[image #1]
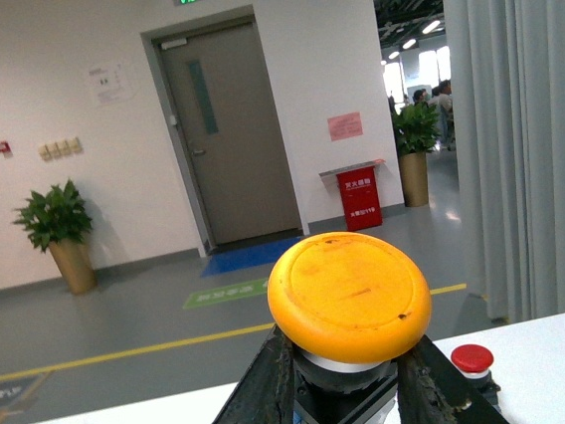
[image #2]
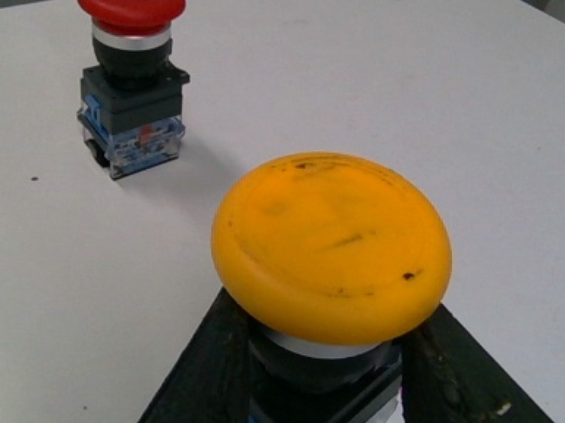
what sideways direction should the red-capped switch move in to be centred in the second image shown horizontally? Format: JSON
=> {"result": "right"}
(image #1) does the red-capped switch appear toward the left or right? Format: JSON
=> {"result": "right"}
